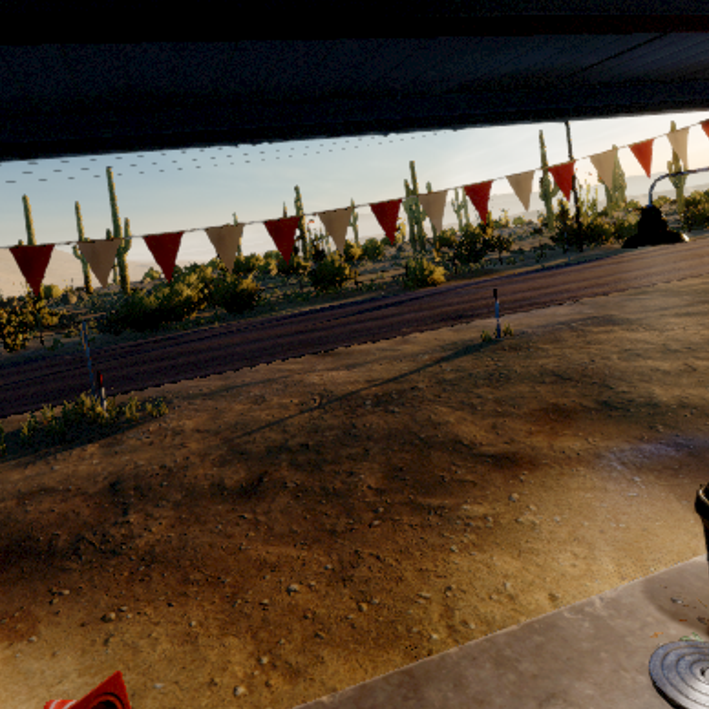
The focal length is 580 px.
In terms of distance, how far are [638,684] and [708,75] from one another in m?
5.87

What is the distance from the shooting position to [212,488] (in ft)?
24.8

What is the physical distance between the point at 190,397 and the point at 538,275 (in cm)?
1642

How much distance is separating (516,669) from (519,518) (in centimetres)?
225

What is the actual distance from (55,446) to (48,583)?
441 cm

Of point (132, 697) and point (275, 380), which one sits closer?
point (132, 697)

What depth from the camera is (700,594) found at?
4644 mm

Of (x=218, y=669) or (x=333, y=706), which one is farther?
(x=218, y=669)

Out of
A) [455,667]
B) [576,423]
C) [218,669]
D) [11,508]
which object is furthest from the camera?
[576,423]

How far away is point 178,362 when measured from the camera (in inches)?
592

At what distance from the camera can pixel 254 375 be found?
41.7ft

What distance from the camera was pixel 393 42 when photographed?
366cm

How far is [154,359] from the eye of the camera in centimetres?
1617

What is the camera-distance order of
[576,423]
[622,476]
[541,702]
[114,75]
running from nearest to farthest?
[114,75] < [541,702] < [622,476] < [576,423]

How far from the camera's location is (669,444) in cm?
755

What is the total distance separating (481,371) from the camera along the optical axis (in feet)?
36.0

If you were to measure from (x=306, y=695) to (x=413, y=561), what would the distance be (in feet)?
5.46

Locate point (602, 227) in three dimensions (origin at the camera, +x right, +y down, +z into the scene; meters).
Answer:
(14.01, -7.43, 33.34)

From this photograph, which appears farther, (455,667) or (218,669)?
(218,669)

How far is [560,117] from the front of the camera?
5856mm

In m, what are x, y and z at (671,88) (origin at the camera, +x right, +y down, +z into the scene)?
(3.54, -3.00, 6.34)

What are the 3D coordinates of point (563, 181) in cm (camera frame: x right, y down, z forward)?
(214, -180, 591)

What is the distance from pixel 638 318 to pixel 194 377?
10001 millimetres
